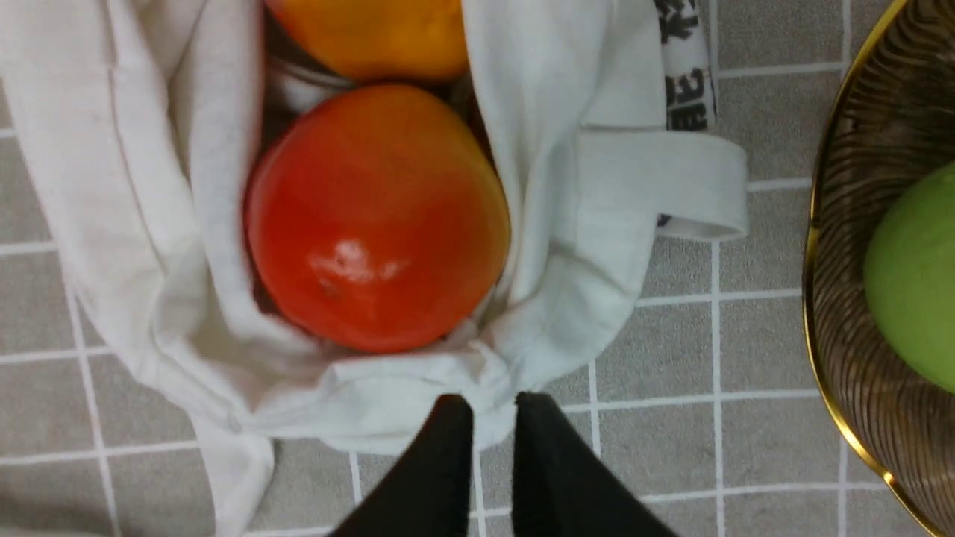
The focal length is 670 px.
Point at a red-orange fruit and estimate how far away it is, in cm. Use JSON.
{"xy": [377, 217], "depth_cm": 16.4}
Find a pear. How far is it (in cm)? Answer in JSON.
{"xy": [373, 33], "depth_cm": 16.0}
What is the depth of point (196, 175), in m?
0.181
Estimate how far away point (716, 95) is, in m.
0.240
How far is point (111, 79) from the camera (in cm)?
16.8
